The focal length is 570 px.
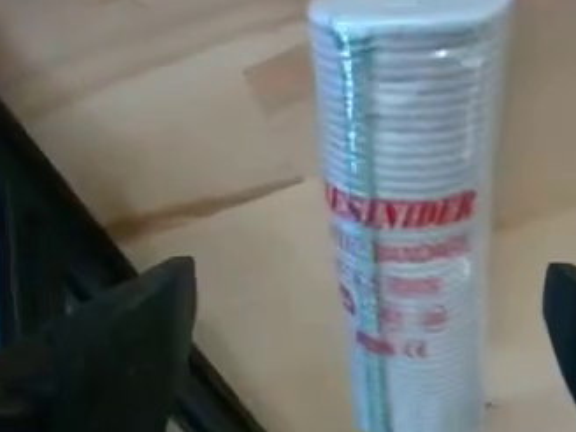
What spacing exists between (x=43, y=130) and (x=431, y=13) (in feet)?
0.474

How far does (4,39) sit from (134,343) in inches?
5.67

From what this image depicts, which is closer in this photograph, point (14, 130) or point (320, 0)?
point (320, 0)

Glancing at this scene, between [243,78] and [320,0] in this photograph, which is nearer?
[320,0]

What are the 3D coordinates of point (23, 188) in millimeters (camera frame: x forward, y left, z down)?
(200, 90, -10)

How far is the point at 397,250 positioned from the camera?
15.0 centimetres

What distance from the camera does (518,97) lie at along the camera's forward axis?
16.7 cm

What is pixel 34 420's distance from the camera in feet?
0.199

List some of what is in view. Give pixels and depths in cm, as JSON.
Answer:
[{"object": "wrapped roll", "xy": [410, 204], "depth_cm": 14.1}]

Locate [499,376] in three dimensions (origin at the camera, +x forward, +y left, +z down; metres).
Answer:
(0.239, -0.090, 0.068)

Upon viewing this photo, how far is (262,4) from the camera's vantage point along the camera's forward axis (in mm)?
164

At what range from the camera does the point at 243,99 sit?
0.183 meters

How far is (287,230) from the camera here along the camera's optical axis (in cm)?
21.2

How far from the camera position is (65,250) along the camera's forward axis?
0.694 ft

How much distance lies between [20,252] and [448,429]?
0.504ft

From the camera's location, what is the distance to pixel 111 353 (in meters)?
0.076

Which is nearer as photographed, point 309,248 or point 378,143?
point 378,143

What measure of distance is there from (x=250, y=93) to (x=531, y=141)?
9.1 cm
